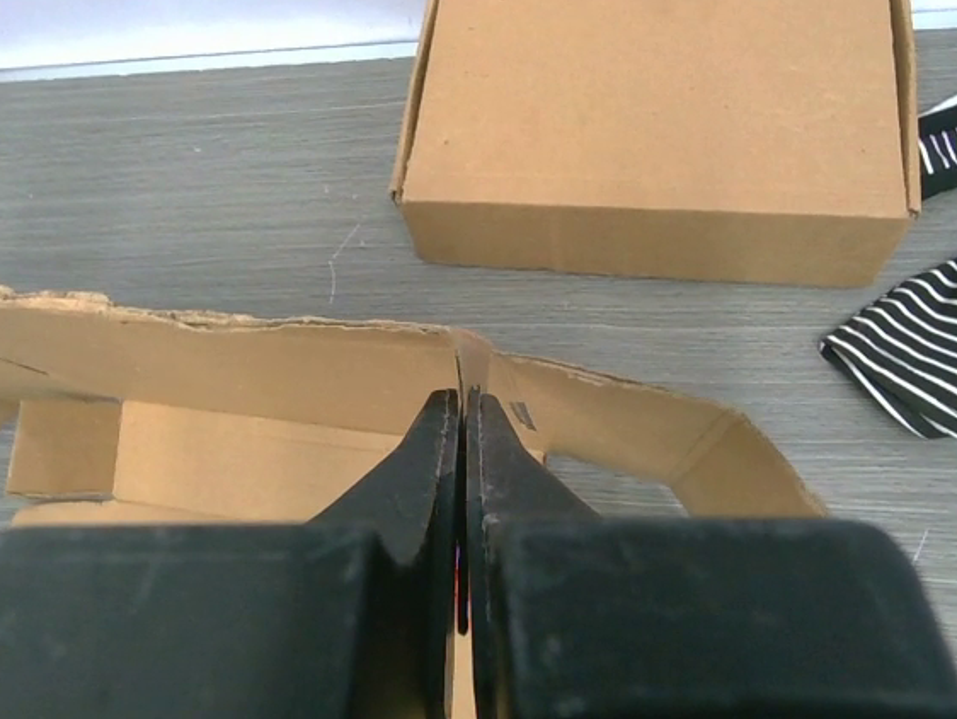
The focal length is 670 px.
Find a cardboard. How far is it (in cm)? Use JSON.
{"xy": [685, 106], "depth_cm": 35.3}
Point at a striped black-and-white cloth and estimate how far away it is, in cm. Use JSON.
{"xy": [934, 348], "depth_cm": 33.5}
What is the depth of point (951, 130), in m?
0.36
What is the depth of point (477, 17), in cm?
39.6
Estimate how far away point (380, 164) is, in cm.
44.8
